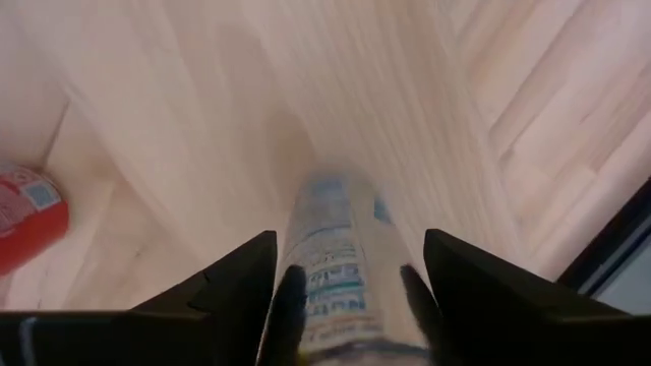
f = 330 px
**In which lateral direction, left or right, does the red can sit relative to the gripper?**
left

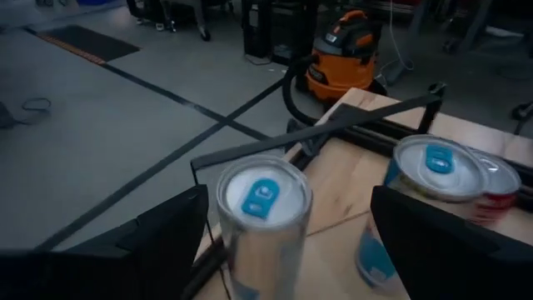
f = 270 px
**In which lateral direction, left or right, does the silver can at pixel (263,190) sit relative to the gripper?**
left

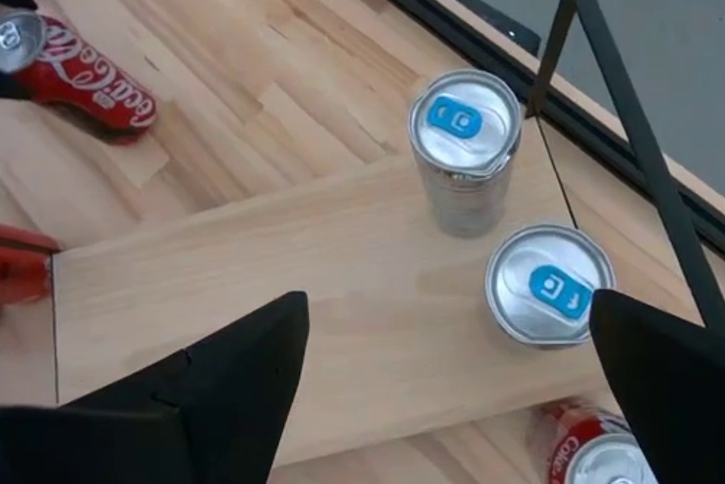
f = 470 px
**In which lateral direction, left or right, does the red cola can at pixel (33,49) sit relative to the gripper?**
left

